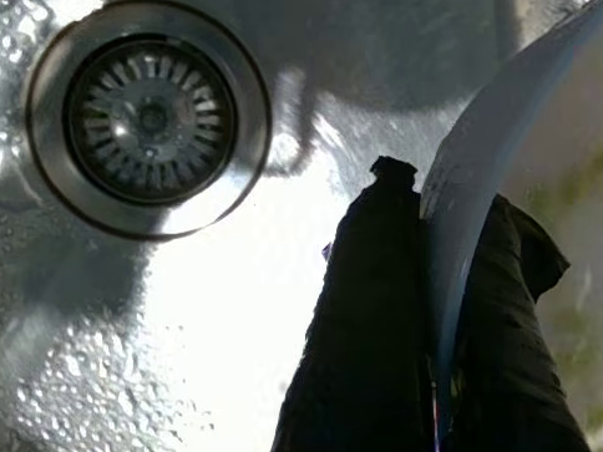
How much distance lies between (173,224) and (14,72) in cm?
10.0

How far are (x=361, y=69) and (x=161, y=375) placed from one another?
18.4cm

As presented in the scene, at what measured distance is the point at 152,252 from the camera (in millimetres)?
403

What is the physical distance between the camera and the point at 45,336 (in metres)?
0.404

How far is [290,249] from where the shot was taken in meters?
0.412

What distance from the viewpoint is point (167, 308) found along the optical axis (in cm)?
41.0

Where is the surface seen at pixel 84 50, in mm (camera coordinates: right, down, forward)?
(-99, -80, 381)

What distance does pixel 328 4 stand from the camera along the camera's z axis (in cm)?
38.7

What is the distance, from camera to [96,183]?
0.394 meters

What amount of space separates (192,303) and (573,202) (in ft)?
0.912

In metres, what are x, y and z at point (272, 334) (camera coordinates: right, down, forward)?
(-0.015, 0.057, 0.421)

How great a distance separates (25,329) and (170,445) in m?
0.096

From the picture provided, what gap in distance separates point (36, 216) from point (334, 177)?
144mm

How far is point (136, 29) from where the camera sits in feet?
1.251

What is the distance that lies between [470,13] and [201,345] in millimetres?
212

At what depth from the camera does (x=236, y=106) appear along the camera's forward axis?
394mm

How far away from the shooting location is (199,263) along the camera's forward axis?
407 mm

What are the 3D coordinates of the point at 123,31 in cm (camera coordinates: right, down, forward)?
(-8.1, -8.9, 38.1)
